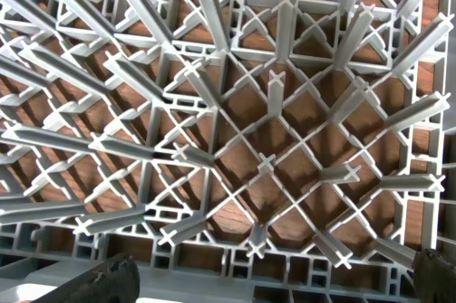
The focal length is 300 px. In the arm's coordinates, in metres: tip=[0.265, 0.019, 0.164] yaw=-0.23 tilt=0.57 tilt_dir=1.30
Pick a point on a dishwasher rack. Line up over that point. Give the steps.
Dishwasher rack: at (271, 163)
Going straight down, the gripper lands at: (266, 222)
Gap right in the image ≈ 0.004 m
Gap up in the image ≈ 0.051 m
Image right, in the arm's axes = (cos(yaw), sin(yaw)) = (cos(-0.23), sin(-0.23)) = (0.974, -0.228)
Image up, in the arm's axes = (-sin(yaw), cos(yaw)) = (0.228, 0.974)
Move = gap right × image right + gap up × image up = 0.004 × (0.974, -0.228) + 0.051 × (0.228, 0.974) = (0.016, 0.049) m
New position = tip + move = (0.265, 0.019) + (0.016, 0.049) = (0.281, 0.068) m
Length of the move = √(0.016² + 0.049²) = 0.052 m
Already lined up (within 0.02 m)? 0.052 ≥ 0.02, so no
